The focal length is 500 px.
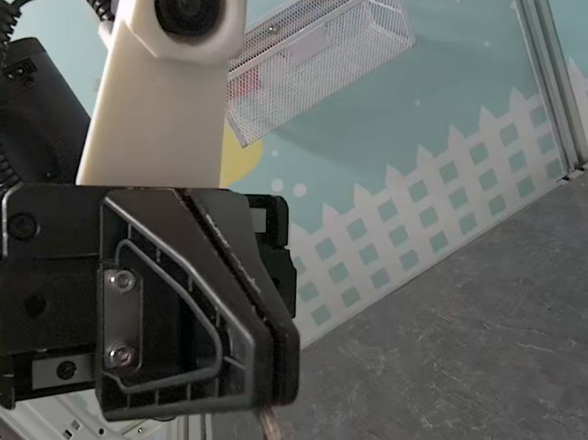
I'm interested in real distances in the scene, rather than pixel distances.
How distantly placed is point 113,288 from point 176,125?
2.05 inches

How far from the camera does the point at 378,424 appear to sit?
591 mm

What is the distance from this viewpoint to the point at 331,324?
882mm

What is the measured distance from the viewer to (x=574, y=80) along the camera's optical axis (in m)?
0.800

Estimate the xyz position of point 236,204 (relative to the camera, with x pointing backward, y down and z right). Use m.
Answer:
(-0.160, -0.005, -0.018)

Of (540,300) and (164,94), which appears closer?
(164,94)

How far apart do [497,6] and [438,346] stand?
1.660 feet

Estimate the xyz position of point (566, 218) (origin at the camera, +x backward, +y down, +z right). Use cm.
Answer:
(-72.7, -0.2, 40.2)

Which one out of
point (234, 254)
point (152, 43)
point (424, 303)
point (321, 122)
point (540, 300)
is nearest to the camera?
point (234, 254)

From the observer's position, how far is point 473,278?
2.371ft

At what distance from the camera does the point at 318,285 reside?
85.7 cm

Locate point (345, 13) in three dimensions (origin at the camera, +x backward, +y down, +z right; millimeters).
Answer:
(-606, -233, 62)

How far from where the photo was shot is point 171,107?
0.161 metres

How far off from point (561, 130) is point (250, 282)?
2.875 feet

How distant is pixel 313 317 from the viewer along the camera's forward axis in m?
0.870

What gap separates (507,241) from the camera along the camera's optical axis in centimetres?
75.4

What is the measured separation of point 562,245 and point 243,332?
698 mm

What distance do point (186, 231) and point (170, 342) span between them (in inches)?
1.40

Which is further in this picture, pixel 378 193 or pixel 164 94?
pixel 378 193

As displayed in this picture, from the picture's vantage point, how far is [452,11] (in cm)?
77.2

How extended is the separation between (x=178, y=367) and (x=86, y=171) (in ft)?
0.210

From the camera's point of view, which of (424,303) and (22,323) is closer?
(22,323)

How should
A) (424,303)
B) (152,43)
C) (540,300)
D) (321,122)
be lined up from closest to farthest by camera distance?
(152,43)
(540,300)
(424,303)
(321,122)
